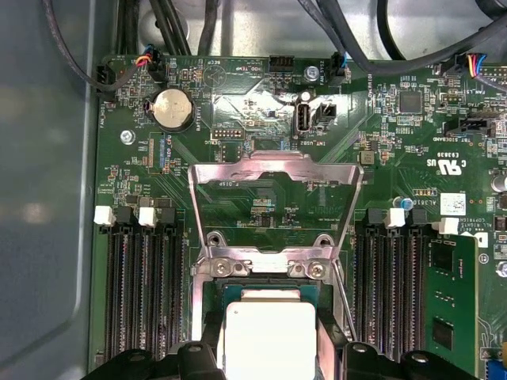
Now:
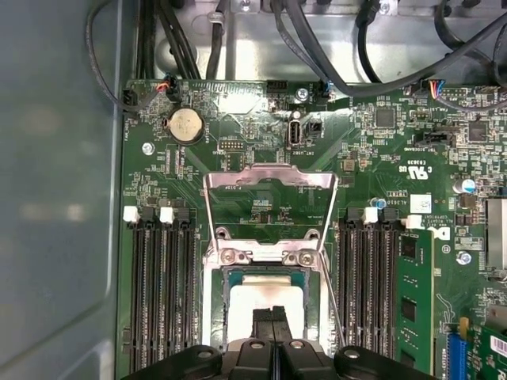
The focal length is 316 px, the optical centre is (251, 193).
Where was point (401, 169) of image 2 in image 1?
[429, 162]
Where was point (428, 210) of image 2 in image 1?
[462, 212]
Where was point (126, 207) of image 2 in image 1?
[98, 207]
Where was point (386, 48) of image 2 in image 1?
[410, 21]
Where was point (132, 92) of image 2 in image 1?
[108, 69]
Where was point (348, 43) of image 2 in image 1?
[365, 15]
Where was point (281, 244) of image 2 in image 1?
[287, 252]
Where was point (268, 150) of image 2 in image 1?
[271, 139]
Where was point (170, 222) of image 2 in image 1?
[152, 224]
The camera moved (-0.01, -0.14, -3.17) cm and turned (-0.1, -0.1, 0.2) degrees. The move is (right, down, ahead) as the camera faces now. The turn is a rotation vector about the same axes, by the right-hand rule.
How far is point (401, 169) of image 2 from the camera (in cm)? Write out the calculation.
Match in image 1: (429, 162)
Lens distortion: small
Corrected for the turn = (429, 162) rotated by (0.1, 0.1, -0.2) degrees = (430, 161)
Disparity in x = 430 − 401 = 29 px
Pixels from centre = 430 − 251 = 179 px
Depth = (focal length × move right − pixels from centre × move ahead) / disparity = (316 × (-0.01) − 179 × (-3.17)) / 29 = (-3.16 − (-567.43)) / 29 = 564.27 / 29 = 19.5 cm
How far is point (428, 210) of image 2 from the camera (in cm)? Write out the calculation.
Match in image 1: (462, 212)
Lens distortion: small
Corrected for the turn = (462, 212) rotated by (0.1, 0.1, -0.2) degrees = (463, 211)
Disparity in x = 463 − 428 = 35 px
Pixels from centre = 463 − 251 = 212 px
Depth = (focal length × move right − pixels from centre × move ahead) / disparity = (316 × (-0.01) − 212 × (-3.17)) / 35 = (-3.16 − (-672.04)) / 35 = 668.88 / 35 = 19.1 cm
